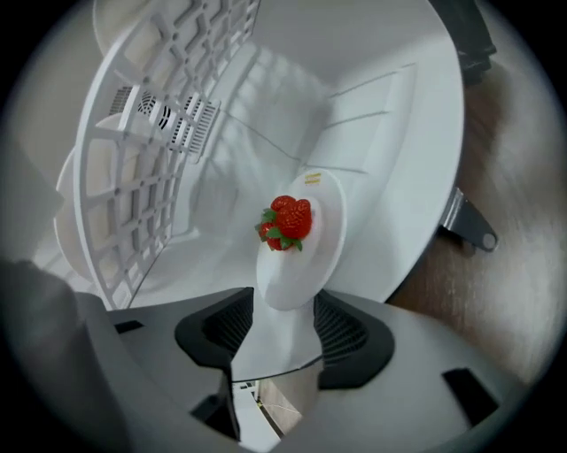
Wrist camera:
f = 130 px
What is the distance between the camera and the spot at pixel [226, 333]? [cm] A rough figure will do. about 6 cm
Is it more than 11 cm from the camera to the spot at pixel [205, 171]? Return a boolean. true
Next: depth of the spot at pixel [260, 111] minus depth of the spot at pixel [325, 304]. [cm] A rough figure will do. about 9 cm
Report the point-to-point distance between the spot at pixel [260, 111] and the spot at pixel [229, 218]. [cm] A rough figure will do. about 18 cm
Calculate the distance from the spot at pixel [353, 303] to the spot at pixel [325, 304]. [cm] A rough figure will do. about 2 cm
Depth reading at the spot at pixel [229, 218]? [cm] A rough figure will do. about 22 cm
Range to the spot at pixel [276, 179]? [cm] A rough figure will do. about 21 cm
